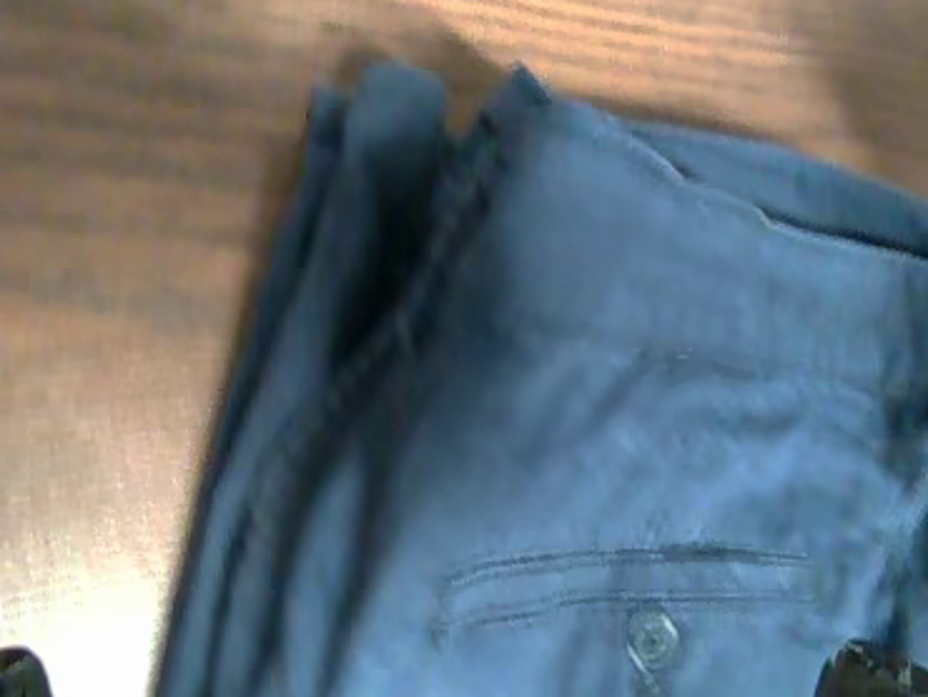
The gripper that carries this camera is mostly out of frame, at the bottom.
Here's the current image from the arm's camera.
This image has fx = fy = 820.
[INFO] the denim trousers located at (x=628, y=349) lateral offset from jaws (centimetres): 5.2 right
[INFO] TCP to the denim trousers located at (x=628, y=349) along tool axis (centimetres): 13.3
